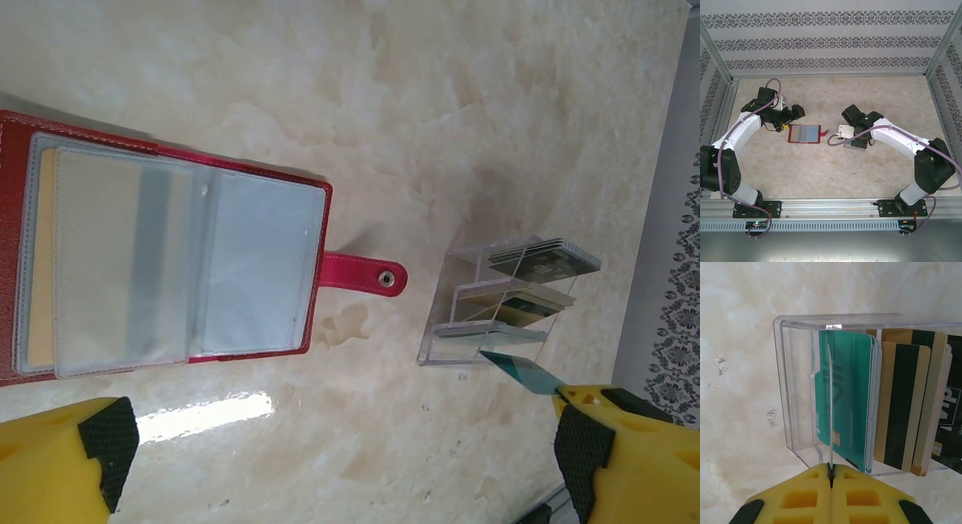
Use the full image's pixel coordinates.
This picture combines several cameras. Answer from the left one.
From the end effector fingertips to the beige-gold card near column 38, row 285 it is 14.3 cm.
